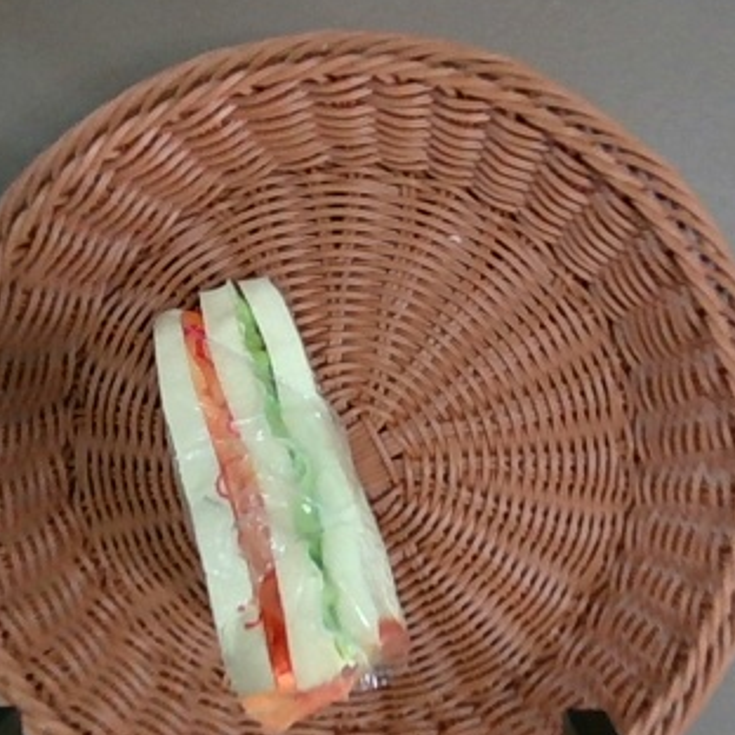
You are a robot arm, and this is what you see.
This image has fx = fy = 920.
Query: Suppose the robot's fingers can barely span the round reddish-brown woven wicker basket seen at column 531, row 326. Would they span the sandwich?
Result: Yes
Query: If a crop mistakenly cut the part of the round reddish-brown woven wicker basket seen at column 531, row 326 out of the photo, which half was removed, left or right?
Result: Right
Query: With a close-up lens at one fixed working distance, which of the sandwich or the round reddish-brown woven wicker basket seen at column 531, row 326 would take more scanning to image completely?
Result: The round reddish-brown woven wicker basket
